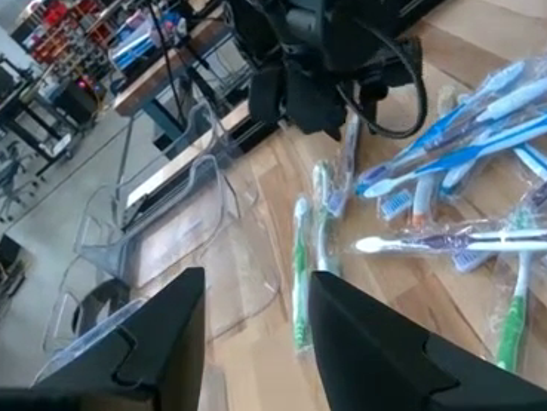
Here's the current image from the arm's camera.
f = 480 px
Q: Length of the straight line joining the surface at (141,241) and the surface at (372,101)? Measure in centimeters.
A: Roughly 44.9 centimeters.
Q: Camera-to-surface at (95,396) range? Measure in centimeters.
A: Roughly 3.6 centimeters.
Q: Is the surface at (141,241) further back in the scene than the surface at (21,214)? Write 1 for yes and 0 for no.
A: 0
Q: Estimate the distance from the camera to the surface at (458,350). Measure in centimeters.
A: Roughly 7.2 centimeters.
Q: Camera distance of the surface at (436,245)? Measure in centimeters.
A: Roughly 38.4 centimeters.
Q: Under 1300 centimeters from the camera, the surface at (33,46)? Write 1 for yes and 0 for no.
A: 1
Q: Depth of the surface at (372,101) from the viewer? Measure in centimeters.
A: Roughly 51.5 centimeters.
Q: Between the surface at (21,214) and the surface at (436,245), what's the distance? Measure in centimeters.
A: Roughly 586.3 centimeters.
